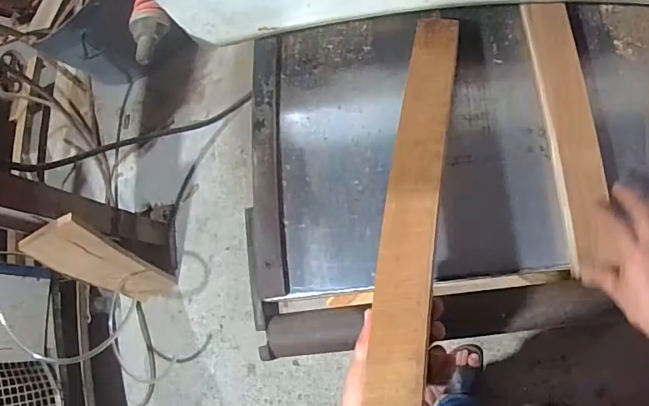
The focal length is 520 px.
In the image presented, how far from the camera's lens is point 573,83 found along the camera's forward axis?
561mm

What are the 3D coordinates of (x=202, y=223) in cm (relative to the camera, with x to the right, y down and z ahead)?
(-41.1, 5.6, 169.0)

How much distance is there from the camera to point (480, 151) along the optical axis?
24.61 inches

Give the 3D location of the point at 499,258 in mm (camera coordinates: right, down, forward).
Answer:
(211, 66, 592)

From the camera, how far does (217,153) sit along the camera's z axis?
169.3 centimetres

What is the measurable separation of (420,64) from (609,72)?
0.270 meters

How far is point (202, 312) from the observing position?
5.265 feet

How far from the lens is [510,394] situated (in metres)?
1.300

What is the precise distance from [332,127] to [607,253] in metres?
0.380

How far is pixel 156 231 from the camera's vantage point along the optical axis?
1.649 metres

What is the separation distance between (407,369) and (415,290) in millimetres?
72

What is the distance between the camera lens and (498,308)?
0.595 meters

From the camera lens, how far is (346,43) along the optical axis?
27.72 inches

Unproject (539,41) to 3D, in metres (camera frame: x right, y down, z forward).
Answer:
(0.256, -0.215, 0.593)

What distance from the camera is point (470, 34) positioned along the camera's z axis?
2.191ft

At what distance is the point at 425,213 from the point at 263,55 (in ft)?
1.246
